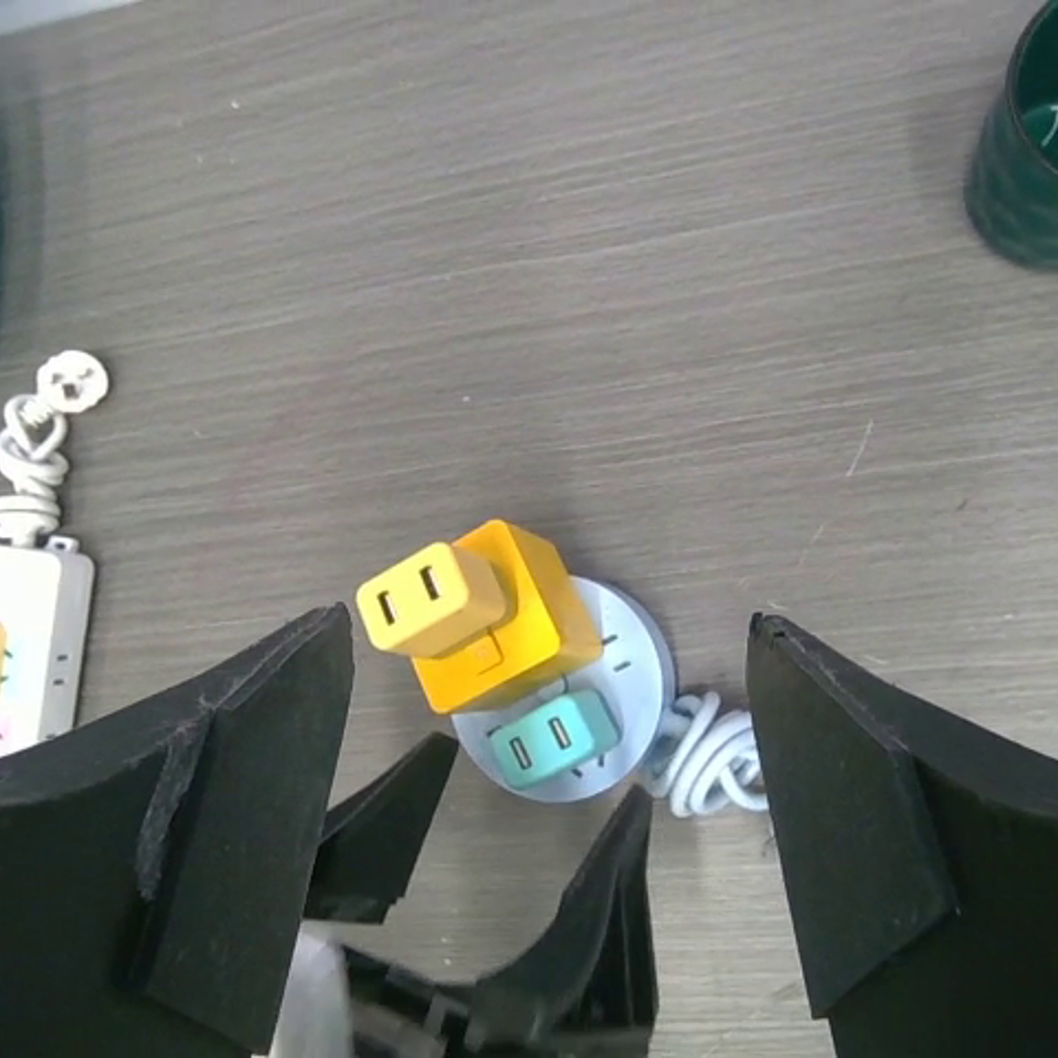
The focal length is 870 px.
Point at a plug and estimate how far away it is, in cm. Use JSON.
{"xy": [571, 728], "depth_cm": 33.2}
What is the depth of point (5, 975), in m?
0.062
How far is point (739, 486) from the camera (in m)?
0.404
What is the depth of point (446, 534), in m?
0.434
